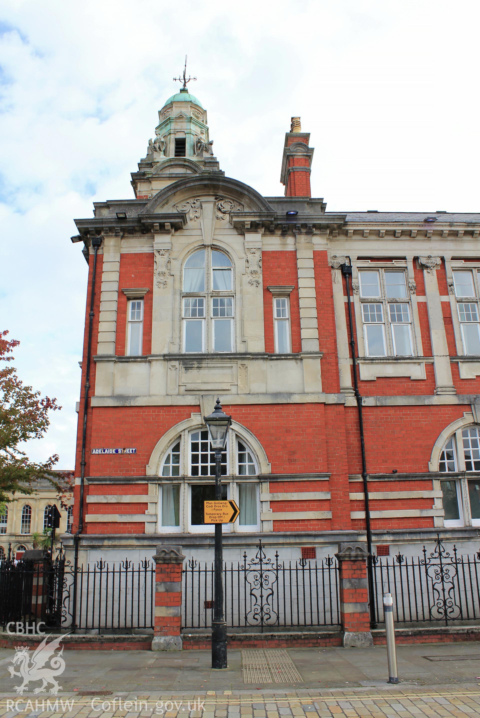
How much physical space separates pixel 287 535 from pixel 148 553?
138 inches

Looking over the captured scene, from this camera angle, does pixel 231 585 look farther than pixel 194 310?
No

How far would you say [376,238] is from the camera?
16422 mm

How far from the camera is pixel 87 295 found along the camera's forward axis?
15.7m

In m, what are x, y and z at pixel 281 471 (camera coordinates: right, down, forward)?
(1.09, 2.96, 13.84)

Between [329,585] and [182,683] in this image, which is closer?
[182,683]

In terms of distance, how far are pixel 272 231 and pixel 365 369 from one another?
497 centimetres

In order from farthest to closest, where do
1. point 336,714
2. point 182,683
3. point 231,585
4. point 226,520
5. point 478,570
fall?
1. point 478,570
2. point 231,585
3. point 226,520
4. point 182,683
5. point 336,714

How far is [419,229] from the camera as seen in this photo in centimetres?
1625

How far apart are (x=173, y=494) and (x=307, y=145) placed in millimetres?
12173

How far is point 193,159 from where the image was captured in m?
24.7

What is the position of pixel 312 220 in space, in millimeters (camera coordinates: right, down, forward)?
(2161, -4146, 15734)

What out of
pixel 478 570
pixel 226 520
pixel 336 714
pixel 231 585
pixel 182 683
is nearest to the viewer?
pixel 336 714

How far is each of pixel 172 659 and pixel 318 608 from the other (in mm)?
3221

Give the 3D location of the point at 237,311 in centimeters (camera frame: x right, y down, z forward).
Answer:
(-6, -137, 1521)

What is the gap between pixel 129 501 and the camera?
536 inches

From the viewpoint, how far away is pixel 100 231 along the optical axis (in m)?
15.9

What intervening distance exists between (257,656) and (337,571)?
293cm

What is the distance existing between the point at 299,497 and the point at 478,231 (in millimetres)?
9919

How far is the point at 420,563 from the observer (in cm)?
1257

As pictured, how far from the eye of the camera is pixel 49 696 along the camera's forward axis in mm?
7262

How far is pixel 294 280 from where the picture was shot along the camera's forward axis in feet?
51.2
